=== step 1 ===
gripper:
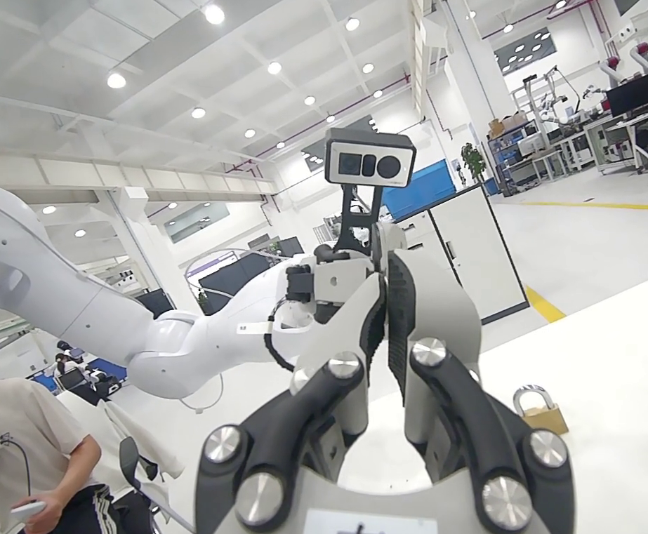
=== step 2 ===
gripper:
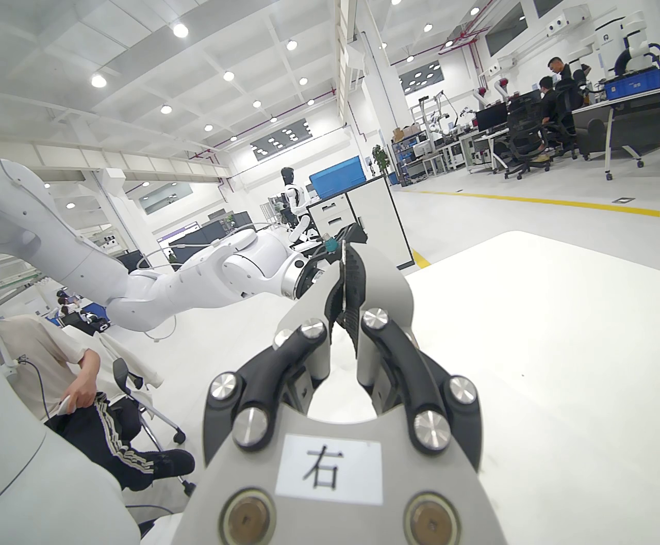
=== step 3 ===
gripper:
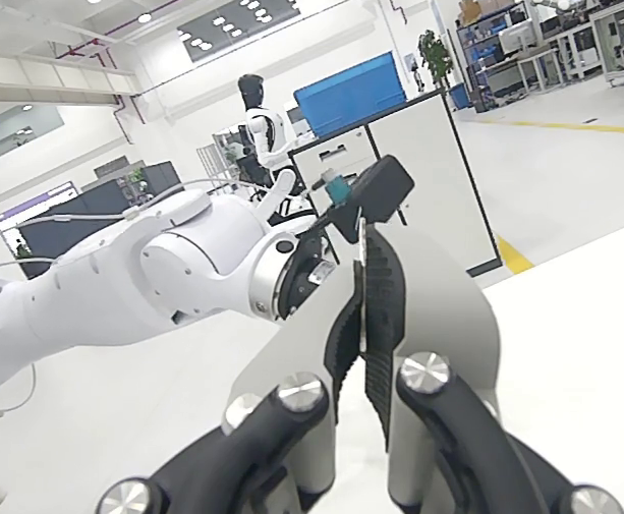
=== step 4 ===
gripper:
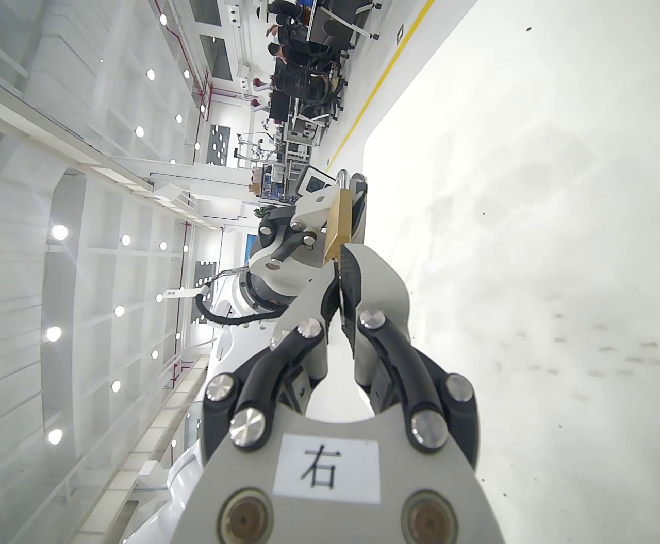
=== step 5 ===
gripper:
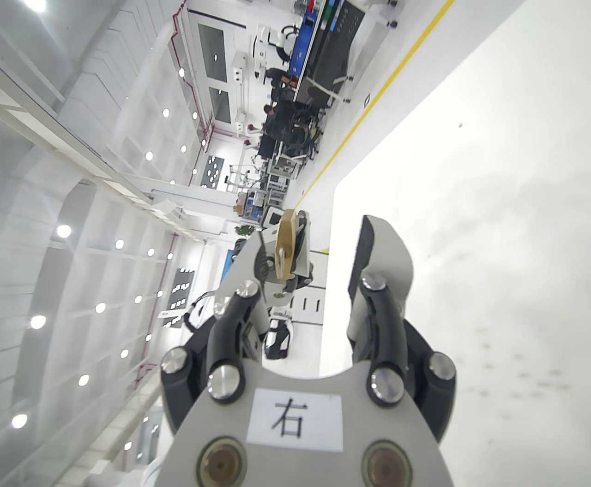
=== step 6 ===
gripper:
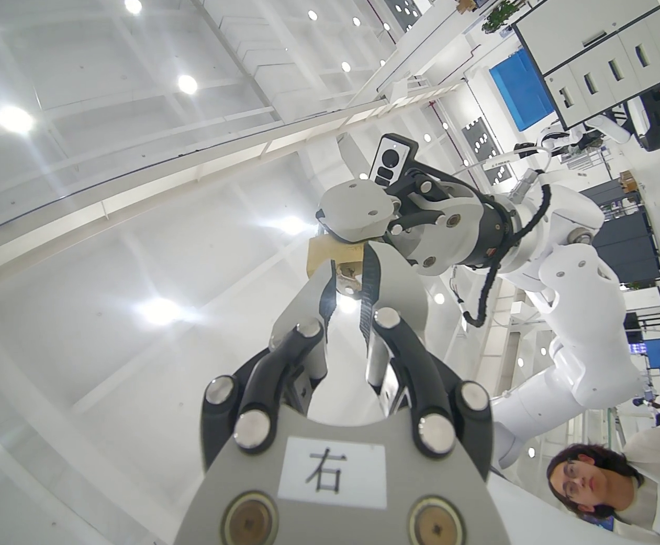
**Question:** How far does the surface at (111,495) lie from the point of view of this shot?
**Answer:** ~311 cm

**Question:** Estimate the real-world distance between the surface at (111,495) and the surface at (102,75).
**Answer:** ~613 cm

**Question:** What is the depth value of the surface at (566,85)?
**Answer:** ~107 cm

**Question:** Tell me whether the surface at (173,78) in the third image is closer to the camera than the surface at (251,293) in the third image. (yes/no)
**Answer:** no

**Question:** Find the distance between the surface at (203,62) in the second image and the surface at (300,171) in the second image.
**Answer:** ~295 cm

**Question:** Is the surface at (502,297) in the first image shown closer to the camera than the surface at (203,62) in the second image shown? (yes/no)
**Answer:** yes

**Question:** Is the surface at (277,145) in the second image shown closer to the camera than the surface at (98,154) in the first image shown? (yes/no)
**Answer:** no

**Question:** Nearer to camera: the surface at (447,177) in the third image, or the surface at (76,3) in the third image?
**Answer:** the surface at (447,177) in the third image

